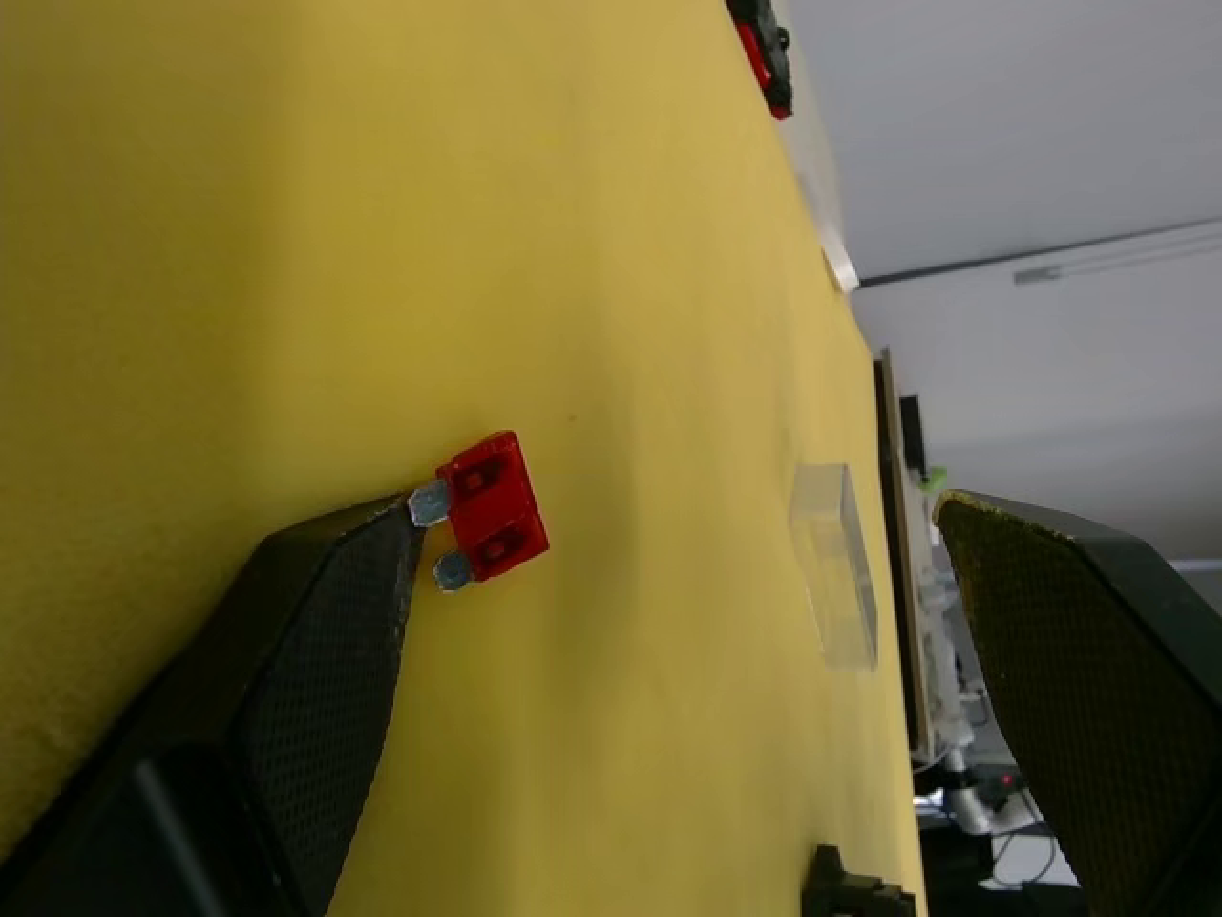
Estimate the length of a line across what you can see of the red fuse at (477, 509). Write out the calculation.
True size ≈ 1.7 cm
Edge pixels: (457, 457), (501, 571)
Size in the image = √((501 - 457)² + (571 - 457)²) = 122 px
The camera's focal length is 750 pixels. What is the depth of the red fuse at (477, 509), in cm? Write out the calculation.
Depth = focal length × true size / size in the image = 750 × 1.7 / 122 = 10.5 cm
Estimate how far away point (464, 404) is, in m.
0.118
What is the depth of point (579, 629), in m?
0.138
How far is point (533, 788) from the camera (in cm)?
11.7
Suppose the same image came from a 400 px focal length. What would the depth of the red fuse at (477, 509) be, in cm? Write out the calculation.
Depth = focal length × true size / size in the image = 400 × 1.7 / 122 = 5.6 cm
